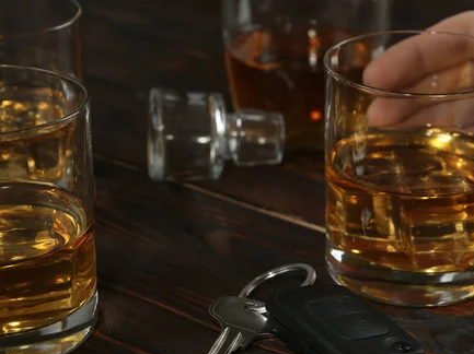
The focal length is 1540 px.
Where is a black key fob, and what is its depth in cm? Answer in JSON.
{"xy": [346, 340], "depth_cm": 56.5}
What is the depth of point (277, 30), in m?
0.774
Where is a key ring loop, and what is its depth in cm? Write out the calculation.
Pixel: (278, 272)
Edge pixels: (240, 292), (313, 269)
Size in pixels = sqrt((313 - 240)^2 + (292 - 269)^2) = 77 px
Actual size: about 3.2 cm
Depth = focal length * actual size / size in pixels = 1540 * 3.2 / 77 = 64.0 cm
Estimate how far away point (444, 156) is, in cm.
62.7
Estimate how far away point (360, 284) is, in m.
0.631
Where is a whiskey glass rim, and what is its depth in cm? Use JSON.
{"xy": [423, 95], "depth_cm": 58.8}
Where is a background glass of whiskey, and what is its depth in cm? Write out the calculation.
Pixel: (417, 165)
Edge pixels: (413, 305), (424, 32)
Size in pixels = sqrt((424 - 413)^2 + (305 - 32)^2) = 273 px
Actual size: about 11.0 cm
Depth = focal length * actual size / size in pixels = 1540 * 11.0 / 273 = 62.1 cm
